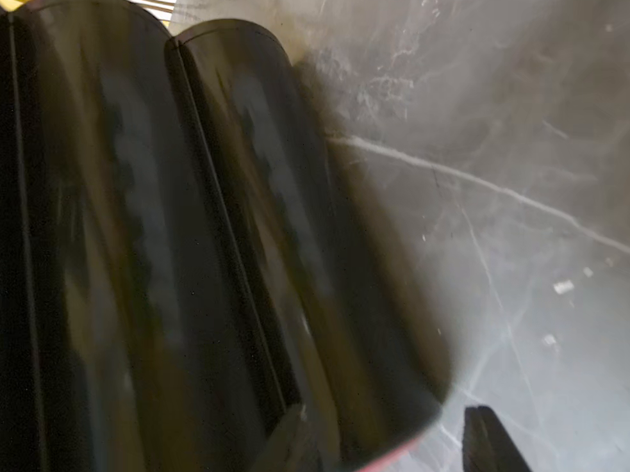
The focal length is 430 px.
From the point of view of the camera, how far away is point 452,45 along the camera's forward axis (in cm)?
14.9

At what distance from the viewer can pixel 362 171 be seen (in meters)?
0.20

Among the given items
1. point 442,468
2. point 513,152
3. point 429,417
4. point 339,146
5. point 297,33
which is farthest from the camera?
point 297,33

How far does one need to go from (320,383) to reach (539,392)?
0.07 metres

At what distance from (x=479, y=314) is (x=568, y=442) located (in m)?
0.04

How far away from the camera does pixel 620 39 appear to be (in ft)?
0.33

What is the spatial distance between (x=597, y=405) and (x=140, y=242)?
148mm

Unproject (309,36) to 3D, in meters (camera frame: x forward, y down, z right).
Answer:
(0.228, -0.102, -0.002)

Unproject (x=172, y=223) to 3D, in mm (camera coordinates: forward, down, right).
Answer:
(157, -5, -47)

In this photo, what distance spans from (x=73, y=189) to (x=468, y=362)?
14.8cm

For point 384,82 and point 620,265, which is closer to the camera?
point 620,265

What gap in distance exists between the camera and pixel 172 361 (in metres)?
0.14

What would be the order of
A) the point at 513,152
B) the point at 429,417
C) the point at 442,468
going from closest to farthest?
the point at 513,152, the point at 429,417, the point at 442,468

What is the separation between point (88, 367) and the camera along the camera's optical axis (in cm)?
14.1

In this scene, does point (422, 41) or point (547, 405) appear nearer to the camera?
point (547, 405)

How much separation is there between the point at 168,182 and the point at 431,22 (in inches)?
4.46

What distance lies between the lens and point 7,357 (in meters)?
0.15

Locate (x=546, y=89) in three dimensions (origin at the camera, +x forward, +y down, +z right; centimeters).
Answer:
(12.1, -4.2, 7.2)

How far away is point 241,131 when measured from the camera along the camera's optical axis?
0.18 m

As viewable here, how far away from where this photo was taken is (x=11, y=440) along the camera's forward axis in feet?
0.47

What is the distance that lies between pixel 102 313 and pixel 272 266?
0.05 metres

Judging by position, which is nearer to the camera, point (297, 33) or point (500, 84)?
point (500, 84)

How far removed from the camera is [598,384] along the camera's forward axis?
12.1cm
